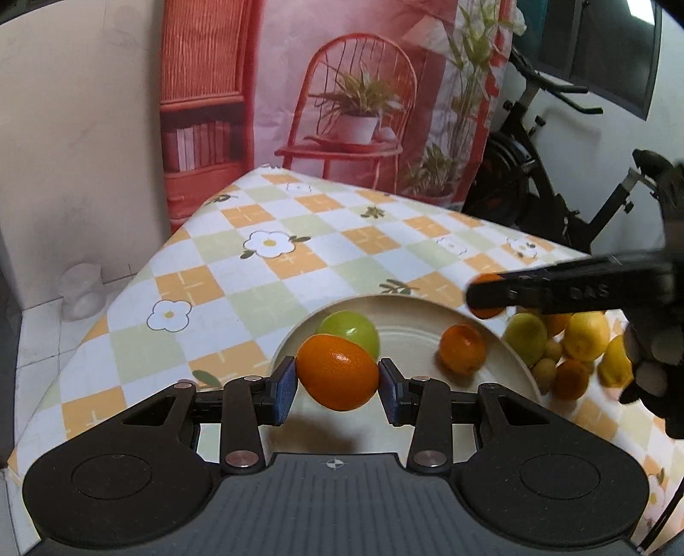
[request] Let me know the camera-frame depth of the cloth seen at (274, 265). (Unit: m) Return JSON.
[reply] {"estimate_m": 0.319}
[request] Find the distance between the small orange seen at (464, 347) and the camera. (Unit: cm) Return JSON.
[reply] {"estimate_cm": 22.1}
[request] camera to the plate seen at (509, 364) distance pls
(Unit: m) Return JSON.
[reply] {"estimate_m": 0.229}
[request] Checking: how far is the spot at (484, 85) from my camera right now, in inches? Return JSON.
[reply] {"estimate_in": 38.5}
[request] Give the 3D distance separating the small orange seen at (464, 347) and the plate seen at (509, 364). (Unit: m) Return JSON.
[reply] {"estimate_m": 0.050}
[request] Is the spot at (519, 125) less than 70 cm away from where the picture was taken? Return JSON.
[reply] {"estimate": false}
